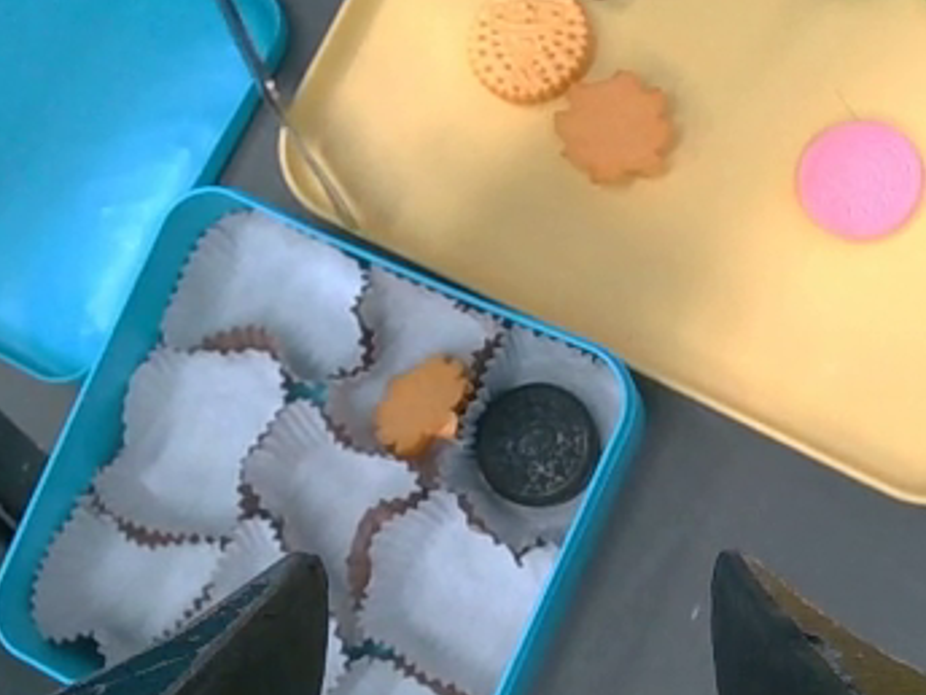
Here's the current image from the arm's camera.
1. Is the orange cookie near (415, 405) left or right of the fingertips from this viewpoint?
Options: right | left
left
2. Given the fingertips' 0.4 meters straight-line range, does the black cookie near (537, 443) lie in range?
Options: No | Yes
Yes
